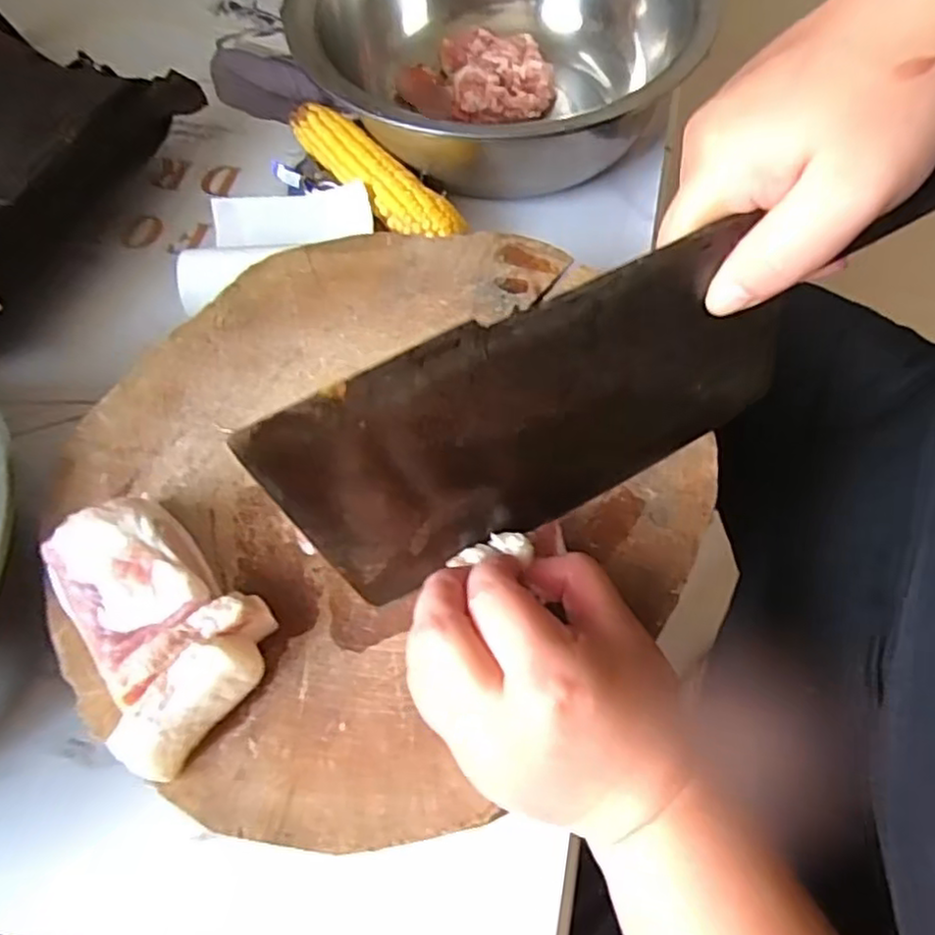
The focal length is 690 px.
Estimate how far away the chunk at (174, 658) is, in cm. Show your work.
Edges: (42, 543), (228, 716)
Actual size ≈ 10.3 cm
Size in the image = √((228 − 42)² + (716 − 543)²) = 254 px
Depth = focal length × actual size ÷ size in the image = 690 × 10.3 ÷ 254 = 28.0 cm
